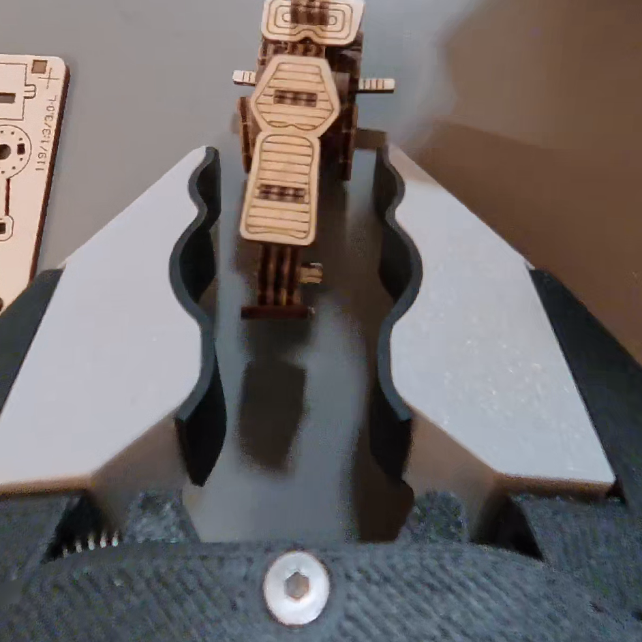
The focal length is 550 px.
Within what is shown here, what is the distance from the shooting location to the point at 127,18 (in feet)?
0.487

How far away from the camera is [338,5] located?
11.9 cm

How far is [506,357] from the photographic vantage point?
0.268ft

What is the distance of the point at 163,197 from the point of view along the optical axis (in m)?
0.108

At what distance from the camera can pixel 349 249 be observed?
5.84 inches

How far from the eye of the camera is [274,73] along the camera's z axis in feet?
0.361

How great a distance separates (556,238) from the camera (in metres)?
0.149

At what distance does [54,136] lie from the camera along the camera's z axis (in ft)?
0.479

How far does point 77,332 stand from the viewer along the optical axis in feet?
0.271
